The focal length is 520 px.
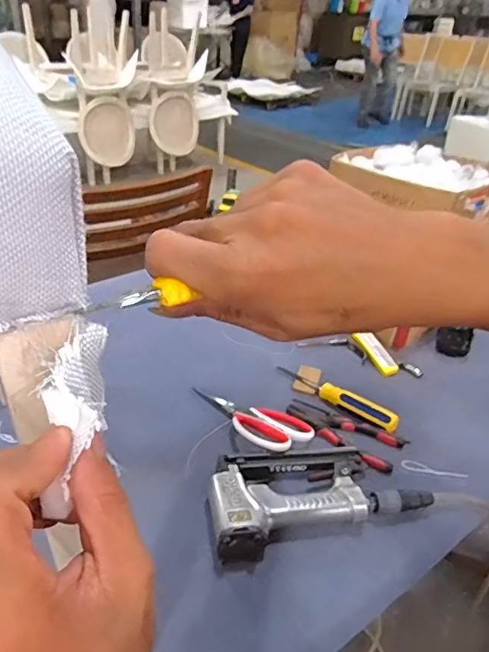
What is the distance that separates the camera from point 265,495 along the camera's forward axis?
0.571m

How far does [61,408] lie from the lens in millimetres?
201

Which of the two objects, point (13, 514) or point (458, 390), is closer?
point (13, 514)

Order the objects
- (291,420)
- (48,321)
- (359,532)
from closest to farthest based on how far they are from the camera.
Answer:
1. (48,321)
2. (359,532)
3. (291,420)

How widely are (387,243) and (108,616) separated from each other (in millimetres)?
190

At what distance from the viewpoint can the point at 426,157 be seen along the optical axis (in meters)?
1.220

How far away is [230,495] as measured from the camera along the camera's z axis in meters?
0.559

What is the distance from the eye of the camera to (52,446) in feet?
0.601

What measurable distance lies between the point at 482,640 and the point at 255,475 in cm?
99.2

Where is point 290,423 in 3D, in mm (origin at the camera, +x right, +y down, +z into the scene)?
(61, 133, 704)

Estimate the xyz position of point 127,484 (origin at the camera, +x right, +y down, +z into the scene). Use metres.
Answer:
(-0.140, 0.190, 0.606)

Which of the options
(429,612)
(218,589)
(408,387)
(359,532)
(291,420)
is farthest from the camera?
(429,612)

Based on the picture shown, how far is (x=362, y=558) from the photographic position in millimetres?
560

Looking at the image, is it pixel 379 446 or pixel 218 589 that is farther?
pixel 379 446

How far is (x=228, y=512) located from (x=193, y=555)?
62 millimetres

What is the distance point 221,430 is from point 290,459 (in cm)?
10.6

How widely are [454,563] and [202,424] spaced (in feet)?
3.295

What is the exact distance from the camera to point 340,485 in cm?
60.9

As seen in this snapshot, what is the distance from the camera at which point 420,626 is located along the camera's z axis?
118.9cm

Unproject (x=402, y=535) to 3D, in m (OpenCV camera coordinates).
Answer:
(0.178, 0.238, 0.586)

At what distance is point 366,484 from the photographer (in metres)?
0.628

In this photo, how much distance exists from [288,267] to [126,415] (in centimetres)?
53.2

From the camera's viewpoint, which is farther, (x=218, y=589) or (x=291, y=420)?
(x=291, y=420)
